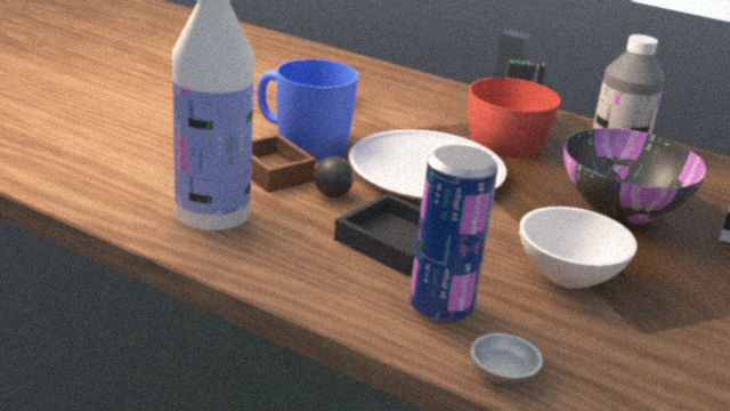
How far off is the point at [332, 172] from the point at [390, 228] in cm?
8.2
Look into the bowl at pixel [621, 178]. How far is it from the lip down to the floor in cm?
6.1
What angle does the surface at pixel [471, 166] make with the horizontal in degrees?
2
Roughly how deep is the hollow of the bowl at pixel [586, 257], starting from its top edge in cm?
3.8
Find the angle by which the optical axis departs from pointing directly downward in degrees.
62
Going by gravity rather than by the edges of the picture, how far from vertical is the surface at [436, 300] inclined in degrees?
0
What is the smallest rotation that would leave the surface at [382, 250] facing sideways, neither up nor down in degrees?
1
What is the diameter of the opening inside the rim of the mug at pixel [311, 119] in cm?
8.2
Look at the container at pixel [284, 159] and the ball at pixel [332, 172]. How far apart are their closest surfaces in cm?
1.3
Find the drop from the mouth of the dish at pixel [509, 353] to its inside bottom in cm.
1.1
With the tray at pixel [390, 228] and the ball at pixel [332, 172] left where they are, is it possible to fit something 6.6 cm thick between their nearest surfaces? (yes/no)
no
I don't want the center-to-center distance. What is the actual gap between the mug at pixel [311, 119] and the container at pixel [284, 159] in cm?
0.6
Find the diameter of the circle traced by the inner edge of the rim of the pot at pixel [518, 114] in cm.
9.9
